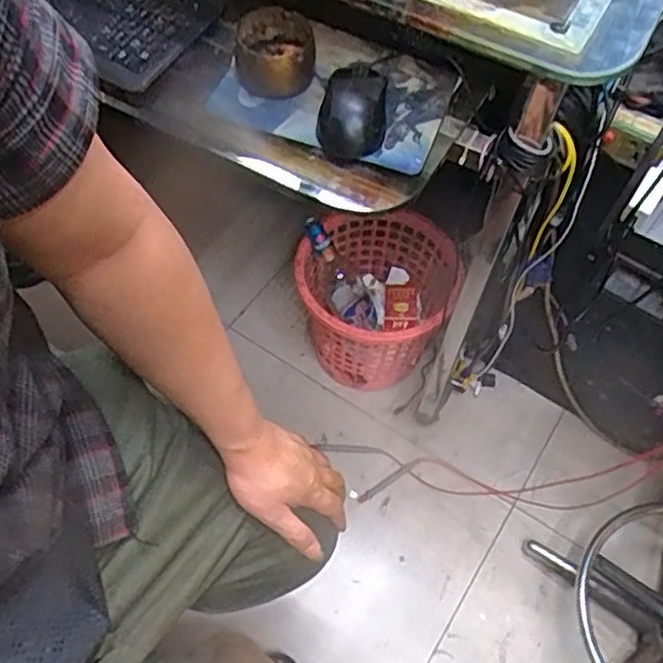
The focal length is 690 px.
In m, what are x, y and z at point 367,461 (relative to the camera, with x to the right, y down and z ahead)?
(0.062, 0.226, 1.190)

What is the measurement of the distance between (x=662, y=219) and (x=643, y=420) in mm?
424

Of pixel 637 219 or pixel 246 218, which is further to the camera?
pixel 246 218

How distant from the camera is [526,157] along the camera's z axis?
65.7 cm

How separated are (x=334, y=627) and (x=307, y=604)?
54 millimetres

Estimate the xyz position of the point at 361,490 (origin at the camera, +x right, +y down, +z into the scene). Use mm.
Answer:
(51, 273, 1174)

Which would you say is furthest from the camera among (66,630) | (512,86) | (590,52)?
(512,86)

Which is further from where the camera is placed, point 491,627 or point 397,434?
point 397,434

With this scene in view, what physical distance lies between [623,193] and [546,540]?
63.1 centimetres

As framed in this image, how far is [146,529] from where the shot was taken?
0.567 metres

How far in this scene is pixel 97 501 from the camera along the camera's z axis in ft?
1.776

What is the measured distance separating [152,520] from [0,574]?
0.663 ft

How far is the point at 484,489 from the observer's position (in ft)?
3.811

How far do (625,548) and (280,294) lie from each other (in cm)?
78.0

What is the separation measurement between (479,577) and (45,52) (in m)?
1.010

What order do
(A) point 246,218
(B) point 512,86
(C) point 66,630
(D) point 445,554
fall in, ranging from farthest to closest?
(A) point 246,218 → (D) point 445,554 → (B) point 512,86 → (C) point 66,630

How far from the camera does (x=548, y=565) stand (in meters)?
1.105

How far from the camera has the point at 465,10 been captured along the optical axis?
576 millimetres

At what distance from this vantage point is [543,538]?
1158 mm

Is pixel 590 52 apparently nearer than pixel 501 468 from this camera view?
Yes

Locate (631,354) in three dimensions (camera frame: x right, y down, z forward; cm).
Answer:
(44.9, 3.4, 102.5)

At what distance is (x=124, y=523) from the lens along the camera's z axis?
55.1 centimetres

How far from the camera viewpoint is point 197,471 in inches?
24.83
